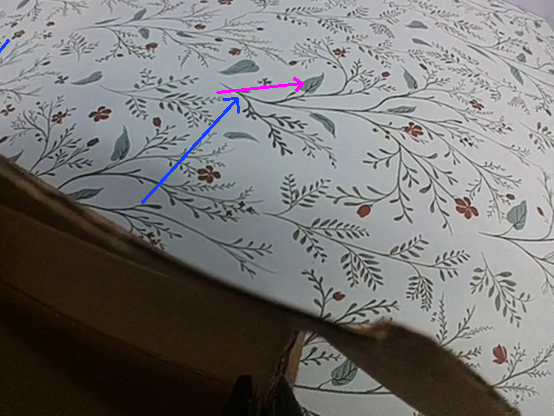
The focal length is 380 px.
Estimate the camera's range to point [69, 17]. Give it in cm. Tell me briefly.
About 33.7cm from the camera.
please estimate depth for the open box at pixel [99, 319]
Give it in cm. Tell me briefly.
Close to 17.6cm.
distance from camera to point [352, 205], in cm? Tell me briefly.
About 24.0cm.
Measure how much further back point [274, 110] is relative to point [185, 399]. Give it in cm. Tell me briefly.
About 11.0cm further away.
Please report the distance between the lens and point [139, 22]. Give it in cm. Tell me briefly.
I'd say 33.4cm.
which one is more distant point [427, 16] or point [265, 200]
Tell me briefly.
Point [427, 16] is further.
